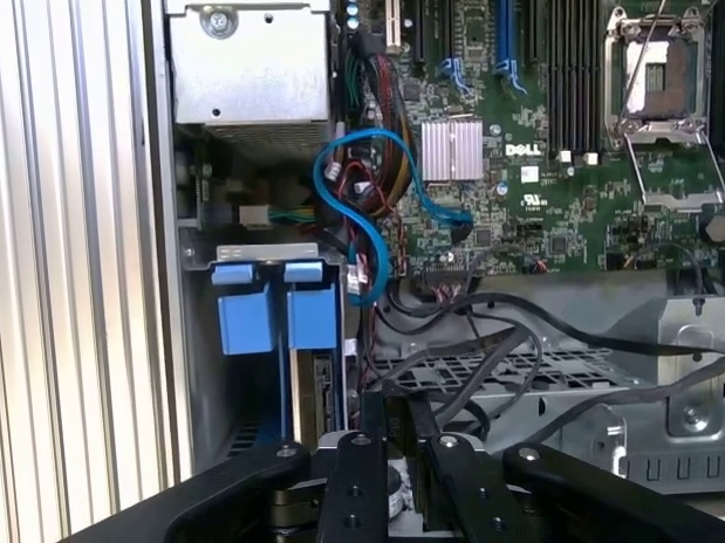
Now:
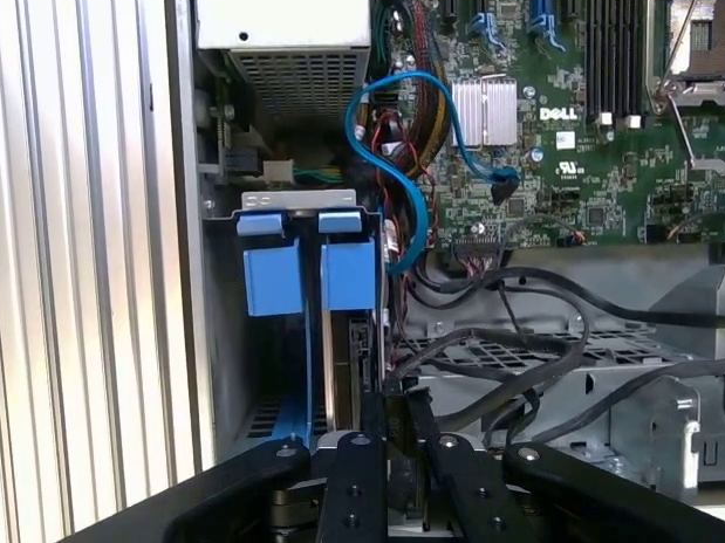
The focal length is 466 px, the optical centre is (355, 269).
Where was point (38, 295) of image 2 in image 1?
[37, 319]
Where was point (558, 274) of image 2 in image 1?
[524, 299]
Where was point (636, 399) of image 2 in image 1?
[583, 421]
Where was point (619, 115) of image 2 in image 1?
[578, 151]
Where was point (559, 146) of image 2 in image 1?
[523, 180]
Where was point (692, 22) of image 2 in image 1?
[647, 65]
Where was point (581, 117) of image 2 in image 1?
[544, 153]
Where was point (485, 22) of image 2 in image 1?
[452, 67]
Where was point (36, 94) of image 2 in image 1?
[36, 133]
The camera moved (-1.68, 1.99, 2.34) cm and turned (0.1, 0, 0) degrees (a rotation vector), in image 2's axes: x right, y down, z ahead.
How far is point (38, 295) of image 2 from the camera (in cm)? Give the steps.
In image 1: (37, 319)
Lens distortion: small
Corrected for the turn = (37, 319) rotated by (-0.1, 0, 0) degrees = (37, 320)
Disparity in y = 320 - 295 = 25 px
Pixels from centre = 320 - 269 = 51 px
Depth = (focal length * move down - pixels from centre * move ahead) / disparity = (466 * 1.99 - 51 * 2.34) / 25 = (927.34 - 119.34) / 25 = 808 / 25 = 32.3 cm
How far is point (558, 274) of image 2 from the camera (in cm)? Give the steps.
In image 1: (524, 299)
Lens distortion: small
Corrected for the turn = (524, 299) rotated by (-0.1, 0, 0) degrees = (524, 300)
Disparity in x = 524 - 558 = -34 px
Pixels from centre = 524 - 355 = 169 px
Depth = (focal length * move right - pixels from centre * move ahead) / disparity = (466 * (-1.68) - 169 * 2.34) / (-34) = (-782.88 - 395.46) / (-34) = -1178.34 / (-34) = 34.7 cm
